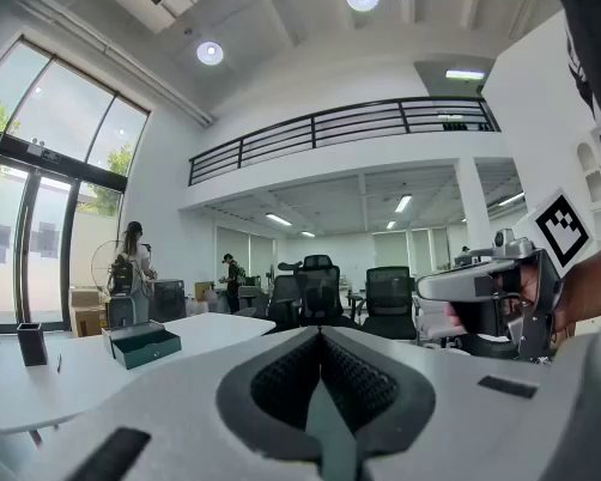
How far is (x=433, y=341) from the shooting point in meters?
1.52

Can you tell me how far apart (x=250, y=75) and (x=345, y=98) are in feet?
9.36

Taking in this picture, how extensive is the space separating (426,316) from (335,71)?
15.650ft

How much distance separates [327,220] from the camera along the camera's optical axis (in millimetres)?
6152

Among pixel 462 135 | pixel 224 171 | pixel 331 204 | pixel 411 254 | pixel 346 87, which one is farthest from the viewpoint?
pixel 411 254

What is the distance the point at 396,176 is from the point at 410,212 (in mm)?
2707

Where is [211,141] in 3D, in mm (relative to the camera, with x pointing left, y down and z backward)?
(2365, -2553, -4168)

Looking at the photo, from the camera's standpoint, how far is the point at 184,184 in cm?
411.3

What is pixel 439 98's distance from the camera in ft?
7.11

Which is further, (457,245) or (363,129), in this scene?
(457,245)

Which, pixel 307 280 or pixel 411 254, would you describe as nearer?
pixel 307 280

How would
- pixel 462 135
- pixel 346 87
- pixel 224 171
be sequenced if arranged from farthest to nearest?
pixel 224 171
pixel 346 87
pixel 462 135

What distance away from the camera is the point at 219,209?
5109mm

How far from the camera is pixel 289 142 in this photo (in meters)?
3.23

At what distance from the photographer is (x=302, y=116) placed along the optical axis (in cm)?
309.9

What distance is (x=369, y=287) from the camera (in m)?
2.00

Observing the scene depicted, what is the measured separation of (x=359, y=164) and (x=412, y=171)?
1323mm

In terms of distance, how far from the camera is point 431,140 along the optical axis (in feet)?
6.84

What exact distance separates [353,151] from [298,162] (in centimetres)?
90.6

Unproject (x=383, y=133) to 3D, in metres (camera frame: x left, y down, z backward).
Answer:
(-1.369, -1.815, -2.574)

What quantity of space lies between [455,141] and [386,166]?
3.942 ft

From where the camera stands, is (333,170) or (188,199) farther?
(188,199)

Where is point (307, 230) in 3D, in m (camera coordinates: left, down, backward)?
(-0.242, -0.382, -6.727)
